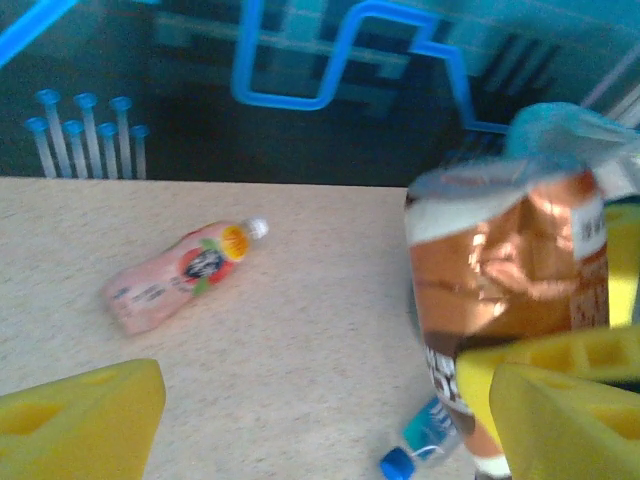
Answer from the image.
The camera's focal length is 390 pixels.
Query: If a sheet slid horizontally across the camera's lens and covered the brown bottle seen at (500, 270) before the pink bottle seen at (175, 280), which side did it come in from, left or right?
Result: right
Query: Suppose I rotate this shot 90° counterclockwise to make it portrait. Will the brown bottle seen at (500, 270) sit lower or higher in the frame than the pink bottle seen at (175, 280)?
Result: higher
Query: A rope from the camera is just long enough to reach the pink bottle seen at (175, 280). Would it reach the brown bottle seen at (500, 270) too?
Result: yes
